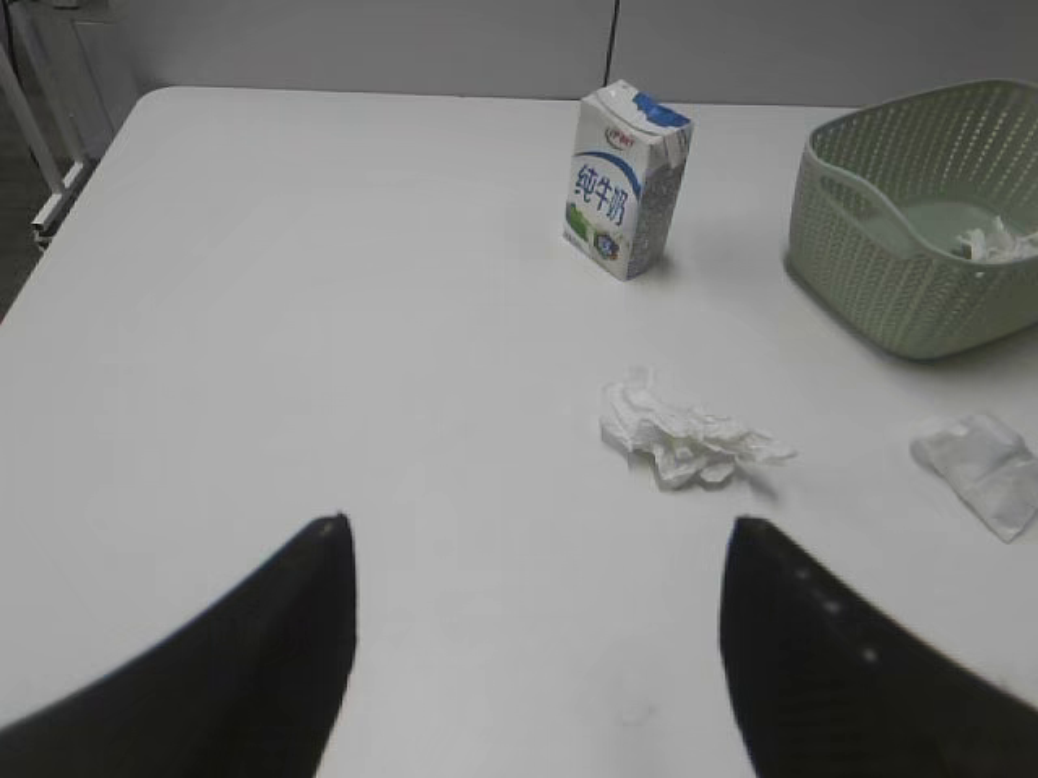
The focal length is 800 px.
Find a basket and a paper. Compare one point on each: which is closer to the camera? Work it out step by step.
Basket: at (905, 174), depth: about 57.6 cm
Paper: at (693, 444), depth: about 39.3 cm
Comparison: 39.3 < 57.6
Closer to the camera: paper
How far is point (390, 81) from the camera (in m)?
0.66
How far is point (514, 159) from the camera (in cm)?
61.0
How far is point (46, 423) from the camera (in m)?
0.41
